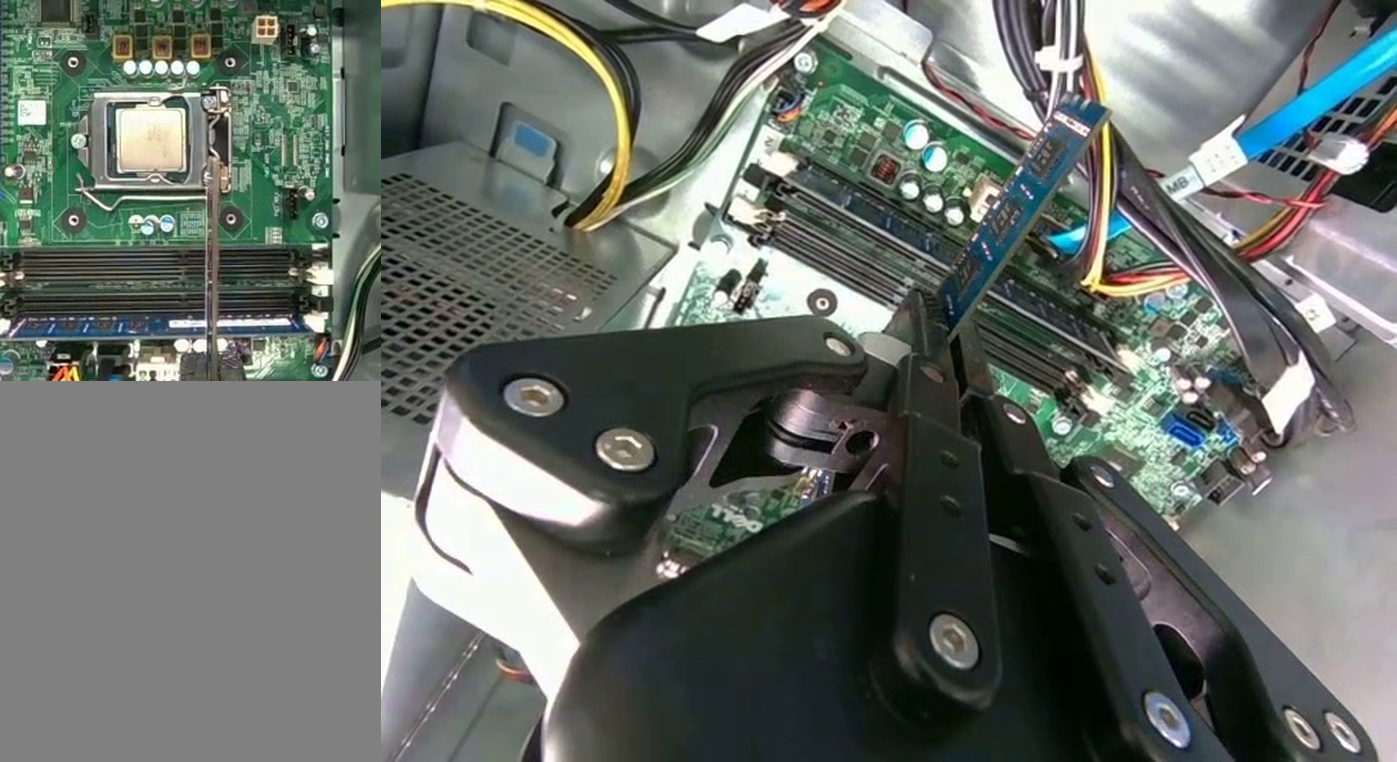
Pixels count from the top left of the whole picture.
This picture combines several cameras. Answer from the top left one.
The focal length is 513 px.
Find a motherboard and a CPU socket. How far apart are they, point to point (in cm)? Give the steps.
Motherboard: at (66, 39), depth ~ 24.2 cm
CPU socket: at (152, 141), depth ~ 23.8 cm
Difference in the image plane ~ 6.4 cm
Depth difference = 24.2 - 23.8 = 0.4 cm
Straight-line distance = sqrt(difference in the image plane**2 + depth difference**2) = sqrt(6.4**2 + 0.4**2) = 6.4 cm
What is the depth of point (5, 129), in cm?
24.2
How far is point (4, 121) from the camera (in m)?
0.241
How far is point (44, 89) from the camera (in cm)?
24.2
